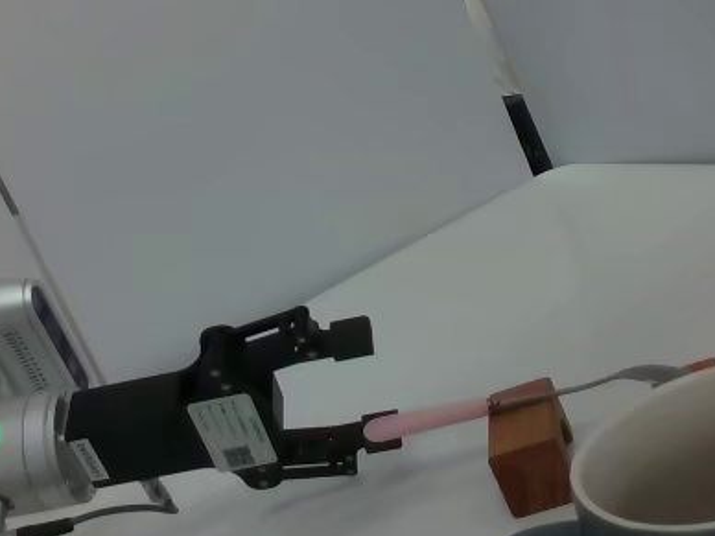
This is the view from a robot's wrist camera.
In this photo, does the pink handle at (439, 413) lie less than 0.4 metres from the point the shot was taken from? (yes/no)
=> no
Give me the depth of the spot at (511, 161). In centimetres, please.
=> 98.8 centimetres
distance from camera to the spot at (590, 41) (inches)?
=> 33.9 inches
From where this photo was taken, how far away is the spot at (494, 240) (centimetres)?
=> 86.3 centimetres
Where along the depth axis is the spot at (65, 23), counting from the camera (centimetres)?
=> 83.1 centimetres
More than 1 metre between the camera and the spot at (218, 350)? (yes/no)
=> no
